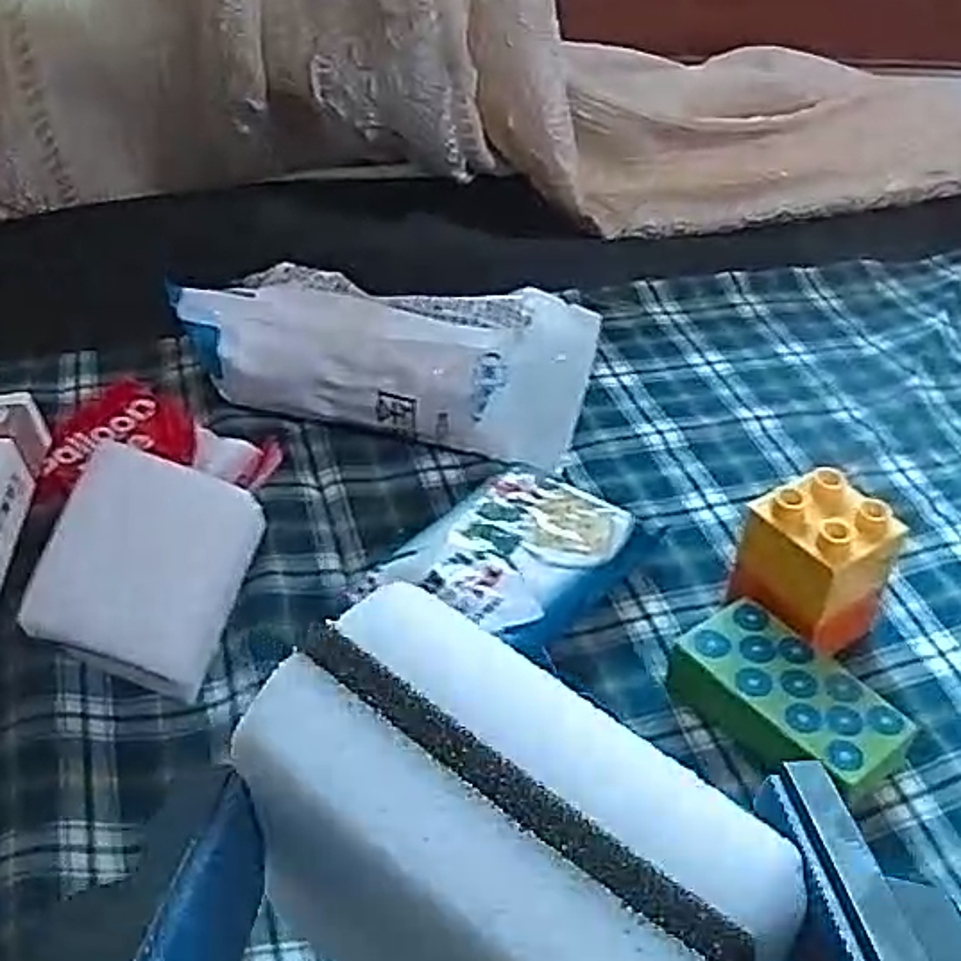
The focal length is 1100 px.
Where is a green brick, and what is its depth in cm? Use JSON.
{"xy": [791, 720], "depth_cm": 25.7}
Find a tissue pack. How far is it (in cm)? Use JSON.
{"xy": [403, 362], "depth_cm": 33.7}
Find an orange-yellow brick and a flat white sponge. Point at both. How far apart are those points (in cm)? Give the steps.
Orange-yellow brick: pixel (818, 559), depth ≈ 26.9 cm
Flat white sponge: pixel (147, 559), depth ≈ 25.3 cm
Gap across the image ≈ 16.4 cm
Depth gap = 26.9 − 25.3 = 1.6 cm
Total distance = √(gap across the image² + depth gap²) = √(16.4² + 1.6²) = 16.5 cm
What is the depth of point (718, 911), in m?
0.092
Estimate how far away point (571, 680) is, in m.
0.281
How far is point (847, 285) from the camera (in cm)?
47.2
